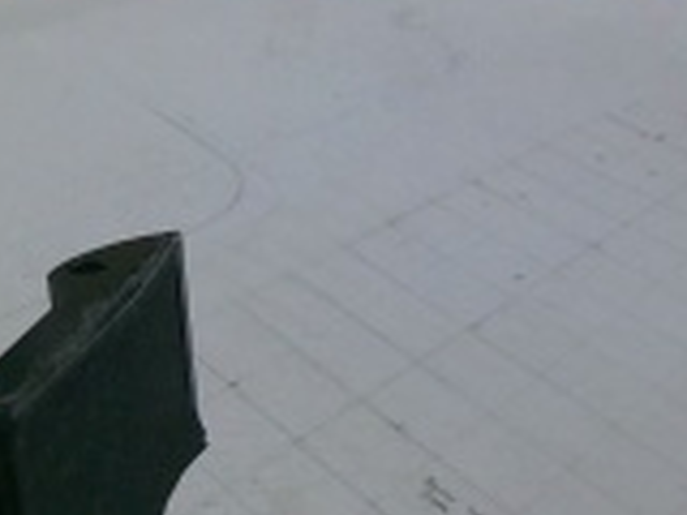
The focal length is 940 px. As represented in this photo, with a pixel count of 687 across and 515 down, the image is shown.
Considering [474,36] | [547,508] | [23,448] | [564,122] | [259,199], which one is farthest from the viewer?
[474,36]

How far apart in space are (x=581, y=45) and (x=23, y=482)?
1.245 ft

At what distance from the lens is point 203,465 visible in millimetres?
207

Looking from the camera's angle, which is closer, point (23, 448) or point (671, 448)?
point (23, 448)

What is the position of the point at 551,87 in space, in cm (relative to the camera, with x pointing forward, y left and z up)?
(37.1, -8.5, 6.9)

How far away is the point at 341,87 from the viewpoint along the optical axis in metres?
0.359

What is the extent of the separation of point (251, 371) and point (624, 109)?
20.3 centimetres

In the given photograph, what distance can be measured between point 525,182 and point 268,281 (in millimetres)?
101

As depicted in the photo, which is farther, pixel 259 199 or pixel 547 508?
pixel 259 199

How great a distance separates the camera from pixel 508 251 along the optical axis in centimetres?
27.7

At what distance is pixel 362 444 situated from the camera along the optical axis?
0.214 meters

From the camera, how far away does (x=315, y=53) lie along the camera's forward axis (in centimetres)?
38.2

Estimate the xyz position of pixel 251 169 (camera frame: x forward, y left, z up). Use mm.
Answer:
(308, 29, 29)

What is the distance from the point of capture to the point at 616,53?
402 millimetres

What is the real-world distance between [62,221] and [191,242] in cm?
3.8

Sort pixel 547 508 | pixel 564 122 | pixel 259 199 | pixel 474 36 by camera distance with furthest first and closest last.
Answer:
1. pixel 474 36
2. pixel 564 122
3. pixel 259 199
4. pixel 547 508

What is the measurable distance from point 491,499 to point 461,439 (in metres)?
0.018

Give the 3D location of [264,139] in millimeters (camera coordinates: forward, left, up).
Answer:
(323, 26, 40)

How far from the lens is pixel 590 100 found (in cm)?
36.3

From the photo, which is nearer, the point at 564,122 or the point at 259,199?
the point at 259,199

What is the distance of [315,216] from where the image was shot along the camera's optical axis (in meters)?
0.286

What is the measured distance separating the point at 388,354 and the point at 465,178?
93 mm

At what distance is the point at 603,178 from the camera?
1.031 ft
